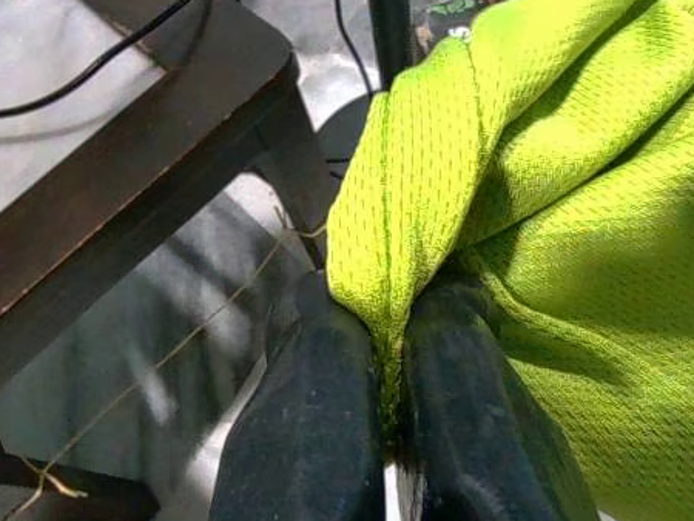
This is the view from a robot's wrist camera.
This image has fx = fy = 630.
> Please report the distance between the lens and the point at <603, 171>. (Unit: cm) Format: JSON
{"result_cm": 9.7}
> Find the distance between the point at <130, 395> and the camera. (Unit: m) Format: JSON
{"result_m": 0.800}
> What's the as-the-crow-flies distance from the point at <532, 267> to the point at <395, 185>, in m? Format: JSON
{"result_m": 0.029}
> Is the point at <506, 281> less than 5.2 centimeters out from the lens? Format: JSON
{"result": false}
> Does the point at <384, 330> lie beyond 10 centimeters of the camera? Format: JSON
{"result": false}
